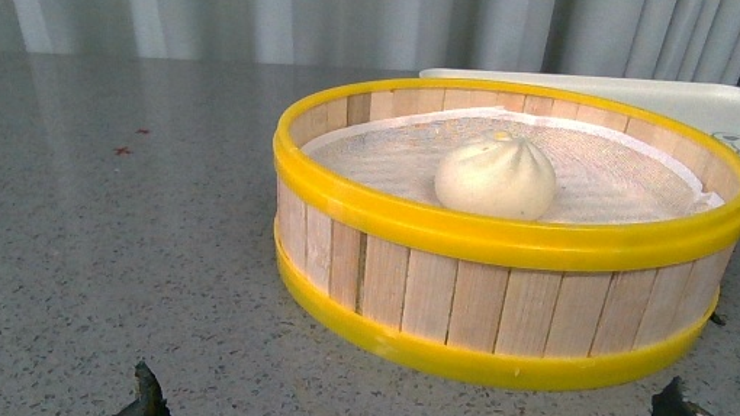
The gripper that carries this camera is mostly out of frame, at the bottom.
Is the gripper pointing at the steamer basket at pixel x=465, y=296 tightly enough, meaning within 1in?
No.
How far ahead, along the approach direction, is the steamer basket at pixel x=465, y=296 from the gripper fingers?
3.8in.
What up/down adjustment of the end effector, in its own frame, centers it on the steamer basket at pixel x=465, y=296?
Down: 1.3in.
